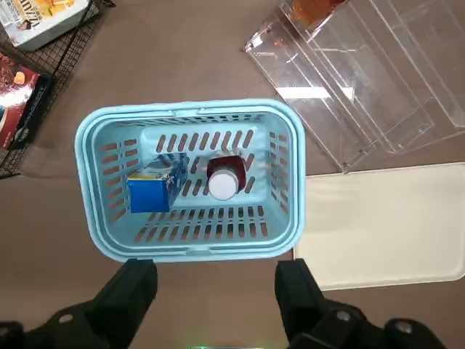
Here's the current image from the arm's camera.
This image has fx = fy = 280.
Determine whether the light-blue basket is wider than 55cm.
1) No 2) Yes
1
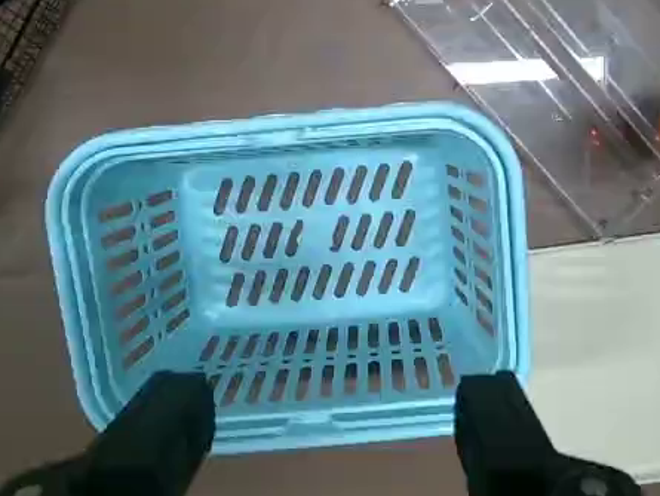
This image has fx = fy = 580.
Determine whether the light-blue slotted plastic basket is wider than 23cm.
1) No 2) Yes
2
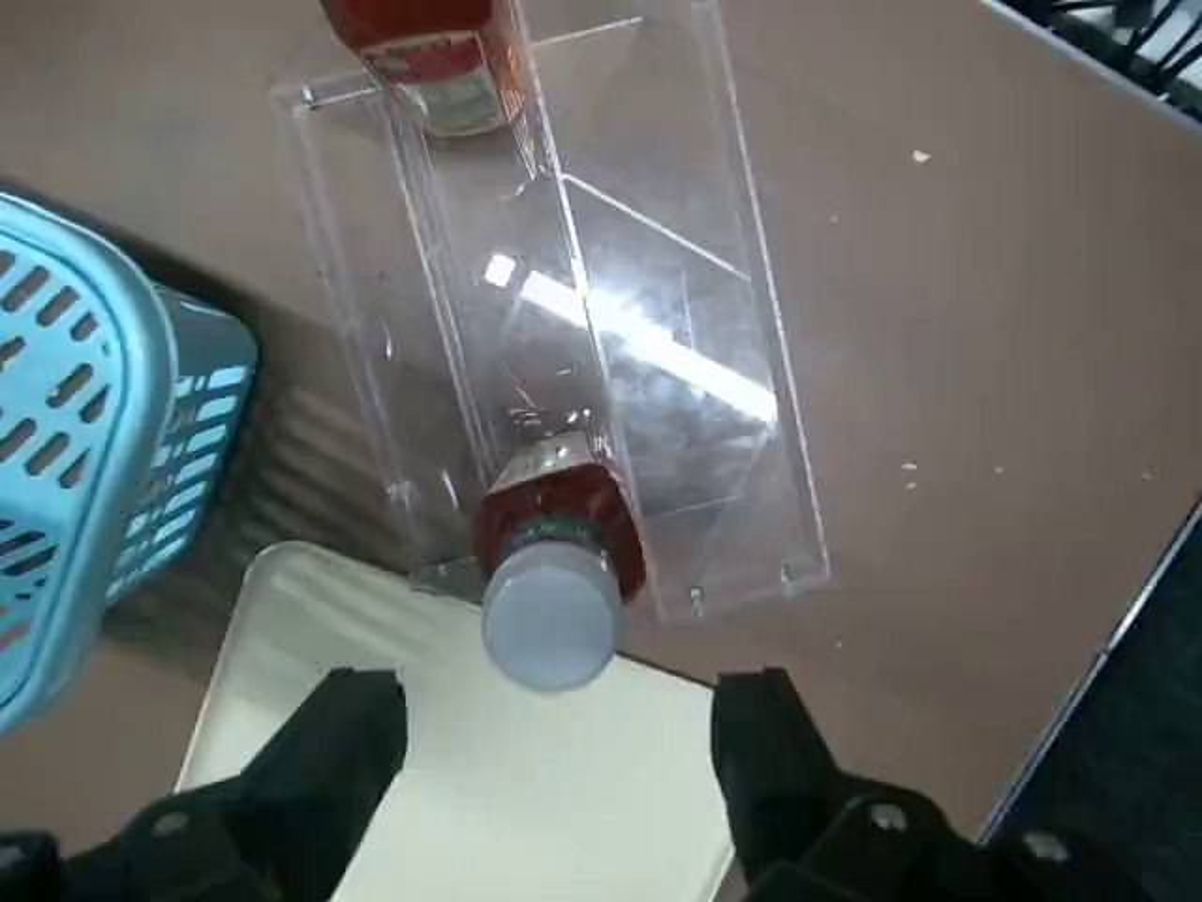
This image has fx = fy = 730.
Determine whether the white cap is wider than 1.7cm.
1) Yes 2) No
1
